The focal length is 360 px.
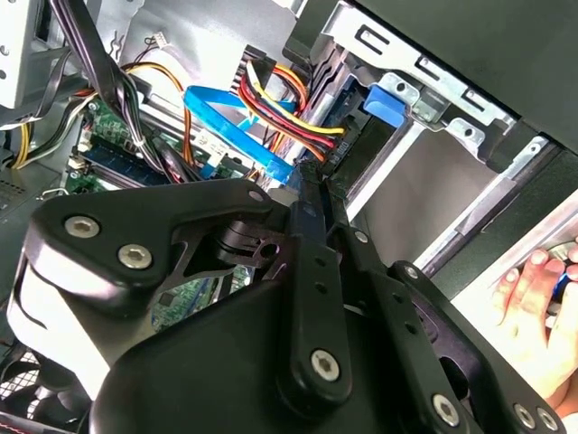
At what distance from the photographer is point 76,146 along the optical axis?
0.969ft

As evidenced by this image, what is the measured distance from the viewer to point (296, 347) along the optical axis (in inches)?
2.55

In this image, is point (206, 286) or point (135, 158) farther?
point (206, 286)

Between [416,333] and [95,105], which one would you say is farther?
[95,105]

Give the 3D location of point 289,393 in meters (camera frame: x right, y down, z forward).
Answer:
(0.000, 0.031, 0.061)

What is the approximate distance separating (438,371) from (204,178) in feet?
0.738

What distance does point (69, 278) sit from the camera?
66 mm

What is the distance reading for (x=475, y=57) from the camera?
0.403ft

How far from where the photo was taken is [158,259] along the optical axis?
0.237ft

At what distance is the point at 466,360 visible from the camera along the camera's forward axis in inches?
3.68

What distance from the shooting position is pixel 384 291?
9.4 cm

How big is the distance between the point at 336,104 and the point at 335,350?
11.9 cm

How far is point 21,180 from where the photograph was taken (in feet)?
1.014

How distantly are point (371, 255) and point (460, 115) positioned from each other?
75 mm

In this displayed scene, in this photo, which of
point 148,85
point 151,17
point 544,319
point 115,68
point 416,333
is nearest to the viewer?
point 416,333

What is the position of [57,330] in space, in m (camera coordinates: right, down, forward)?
(-0.046, 0.023, 0.070)

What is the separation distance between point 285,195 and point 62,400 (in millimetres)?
316

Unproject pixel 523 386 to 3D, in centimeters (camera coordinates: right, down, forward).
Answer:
(5.7, 4.2, 8.6)

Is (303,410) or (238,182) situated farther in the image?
(238,182)

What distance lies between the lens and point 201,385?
0.191ft

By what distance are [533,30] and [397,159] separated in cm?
6.5

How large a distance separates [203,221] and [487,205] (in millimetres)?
126

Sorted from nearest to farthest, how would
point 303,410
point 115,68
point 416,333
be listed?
point 303,410 → point 416,333 → point 115,68
